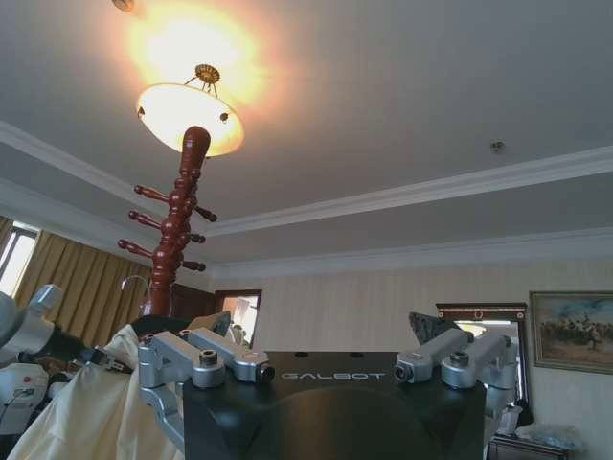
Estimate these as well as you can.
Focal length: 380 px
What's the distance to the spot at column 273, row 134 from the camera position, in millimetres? 2659
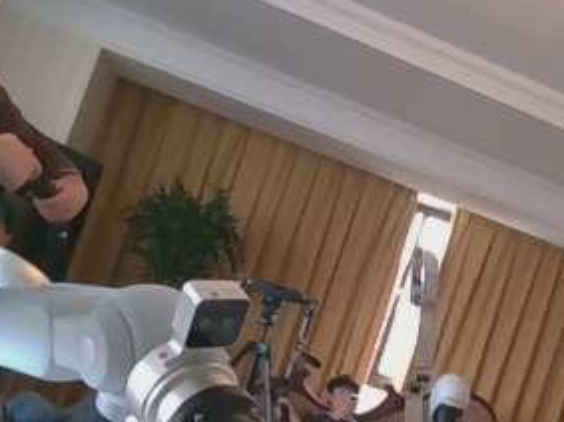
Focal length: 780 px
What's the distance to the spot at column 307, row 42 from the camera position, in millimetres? 4087
